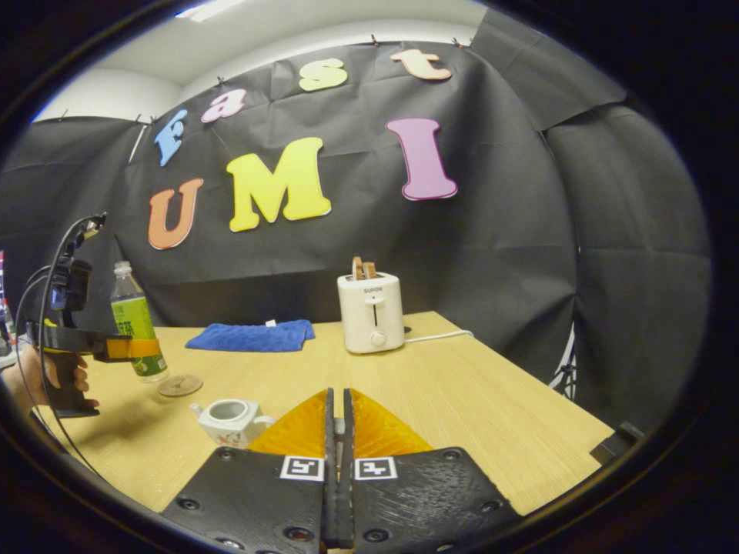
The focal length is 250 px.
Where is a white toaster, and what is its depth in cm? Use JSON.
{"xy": [369, 295], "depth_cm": 49.0}
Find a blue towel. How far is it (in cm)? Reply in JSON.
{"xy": [283, 337], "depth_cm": 64.9}
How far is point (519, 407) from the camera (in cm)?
22.8
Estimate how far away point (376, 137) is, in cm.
63.3
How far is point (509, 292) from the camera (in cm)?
63.7
